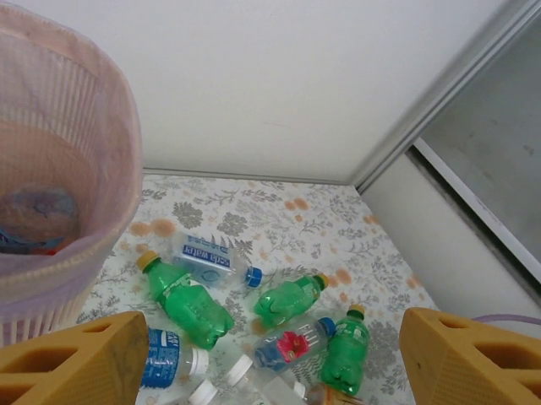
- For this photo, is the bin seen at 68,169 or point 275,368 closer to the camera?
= bin seen at 68,169
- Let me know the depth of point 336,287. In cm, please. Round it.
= 68
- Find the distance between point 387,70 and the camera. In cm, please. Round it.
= 77
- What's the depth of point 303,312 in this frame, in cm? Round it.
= 55
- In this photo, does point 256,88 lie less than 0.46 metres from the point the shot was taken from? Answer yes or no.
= No.
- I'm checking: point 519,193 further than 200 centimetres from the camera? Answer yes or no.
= No.
